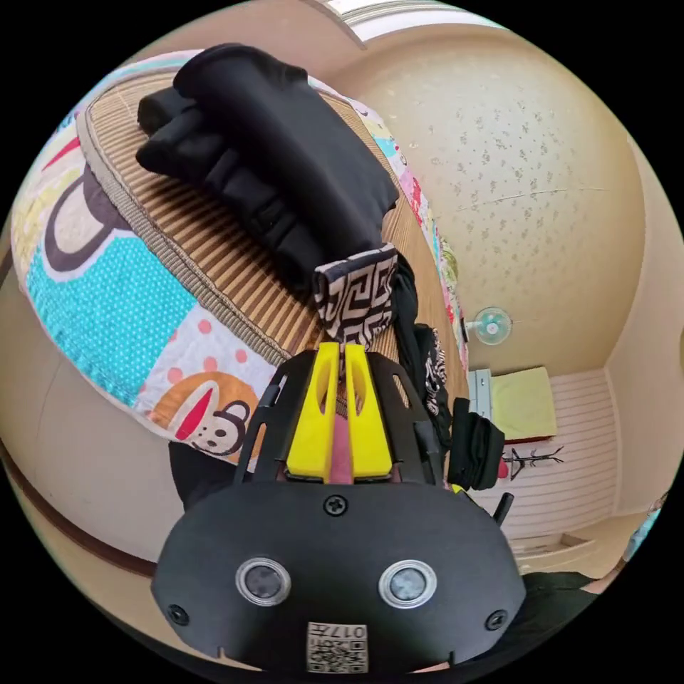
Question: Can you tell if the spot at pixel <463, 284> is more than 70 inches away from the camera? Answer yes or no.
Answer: Yes

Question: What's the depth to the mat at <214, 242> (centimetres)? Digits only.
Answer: 14.2

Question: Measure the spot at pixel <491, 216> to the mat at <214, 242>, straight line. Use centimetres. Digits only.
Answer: 235.8

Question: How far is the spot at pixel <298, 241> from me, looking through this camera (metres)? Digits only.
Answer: 0.174

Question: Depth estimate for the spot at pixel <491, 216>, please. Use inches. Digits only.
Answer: 55.6

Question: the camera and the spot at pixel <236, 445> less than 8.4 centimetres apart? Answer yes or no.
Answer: No

